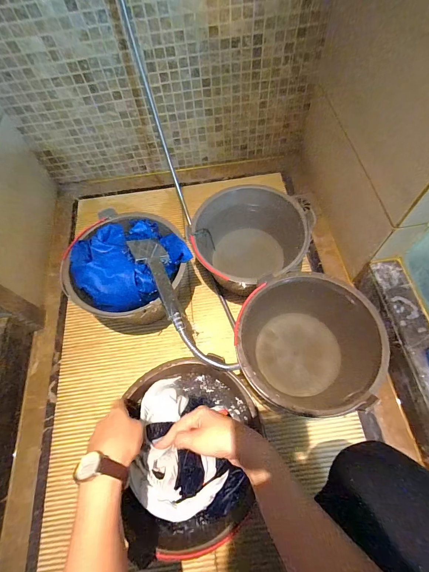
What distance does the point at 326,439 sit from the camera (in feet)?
2.055

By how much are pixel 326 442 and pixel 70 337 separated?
679 mm

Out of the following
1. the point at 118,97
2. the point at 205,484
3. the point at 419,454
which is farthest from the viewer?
the point at 118,97

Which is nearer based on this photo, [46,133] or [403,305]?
[403,305]

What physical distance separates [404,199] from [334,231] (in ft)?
1.042

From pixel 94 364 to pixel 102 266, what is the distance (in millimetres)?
288

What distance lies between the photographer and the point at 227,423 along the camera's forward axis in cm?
37.3

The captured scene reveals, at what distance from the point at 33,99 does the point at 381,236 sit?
962 mm

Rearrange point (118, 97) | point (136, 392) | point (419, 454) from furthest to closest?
1. point (118, 97)
2. point (419, 454)
3. point (136, 392)

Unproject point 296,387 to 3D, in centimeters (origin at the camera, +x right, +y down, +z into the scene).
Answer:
(18.4, 22.7, 63.7)

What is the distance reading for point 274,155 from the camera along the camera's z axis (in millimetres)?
1072

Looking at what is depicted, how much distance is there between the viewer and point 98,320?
2.538ft

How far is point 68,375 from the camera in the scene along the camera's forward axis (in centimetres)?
72.0

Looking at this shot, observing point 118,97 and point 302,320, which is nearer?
point 302,320

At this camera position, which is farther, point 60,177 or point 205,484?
point 60,177

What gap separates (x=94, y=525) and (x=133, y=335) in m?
0.495

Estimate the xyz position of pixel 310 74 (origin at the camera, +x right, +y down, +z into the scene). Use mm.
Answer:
(272, -598, 805)

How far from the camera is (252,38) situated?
0.716 metres

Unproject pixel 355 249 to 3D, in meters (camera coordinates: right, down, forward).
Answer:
(0.378, -0.097, 0.766)

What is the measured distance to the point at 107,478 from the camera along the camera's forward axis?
1.044ft

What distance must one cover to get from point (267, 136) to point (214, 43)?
33.5cm

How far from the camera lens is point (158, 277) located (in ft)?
1.983

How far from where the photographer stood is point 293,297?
0.709 m
